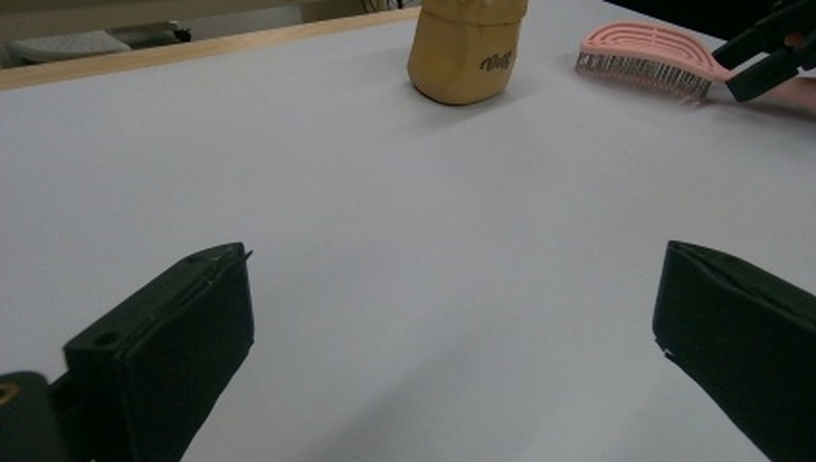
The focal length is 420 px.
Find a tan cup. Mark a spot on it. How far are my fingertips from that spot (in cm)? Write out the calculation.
Where the fingertips would meet: at (444, 258), depth ≈ 11.4 cm
Tan cup: at (466, 37), depth ≈ 28.6 cm
Ahead = object depth - fingertip depth = 28.6 - 11.4 = 17.2 cm
Right of the fingertips ≈ 3.0 cm
Down from the fingertips ≈ -14.0 cm
Distance = sqrt(ahead^2 + right^2 + down^2) = sqrt(17.2^2 + 3.0^2 + (-14.0)^2) = 22.4 cm
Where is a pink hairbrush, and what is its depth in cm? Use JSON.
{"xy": [641, 52], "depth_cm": 36.1}
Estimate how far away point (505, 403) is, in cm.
15.4
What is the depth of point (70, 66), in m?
0.353
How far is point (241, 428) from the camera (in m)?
0.139
